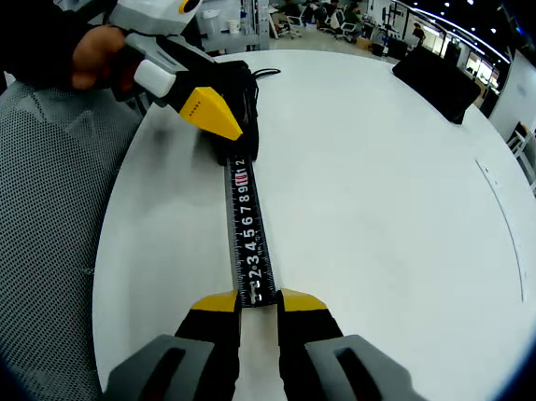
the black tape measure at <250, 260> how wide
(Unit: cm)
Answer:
Approximately 2.4 cm
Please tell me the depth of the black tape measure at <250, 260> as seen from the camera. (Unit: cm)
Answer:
Approximately 12.3 cm
